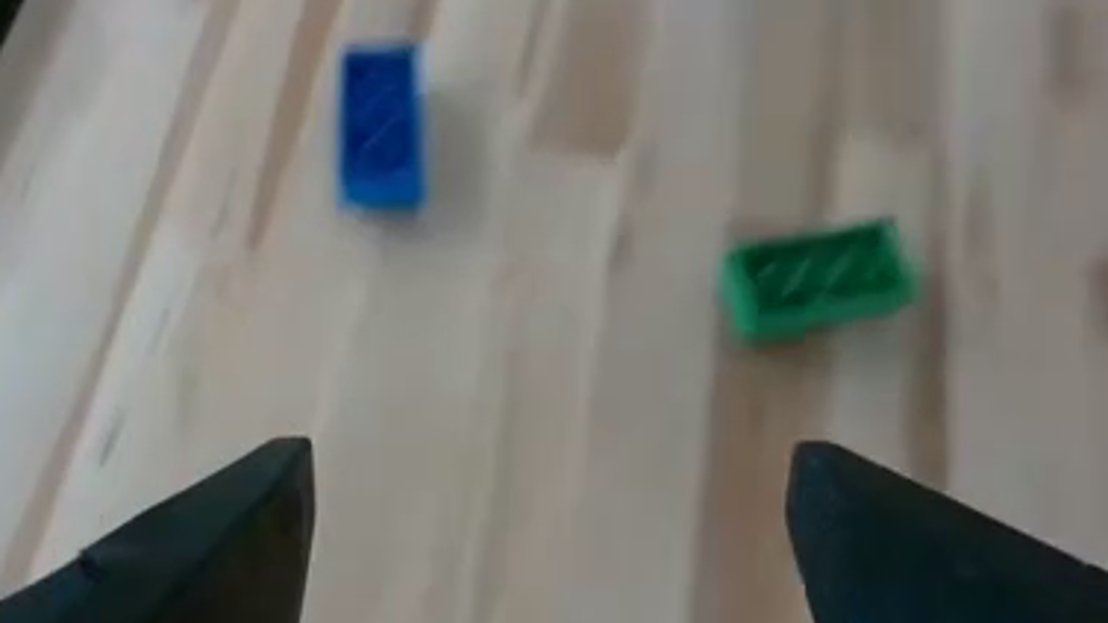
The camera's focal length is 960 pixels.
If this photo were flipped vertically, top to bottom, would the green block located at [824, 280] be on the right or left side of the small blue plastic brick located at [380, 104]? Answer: right
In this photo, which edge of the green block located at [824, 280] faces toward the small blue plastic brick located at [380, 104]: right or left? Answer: left
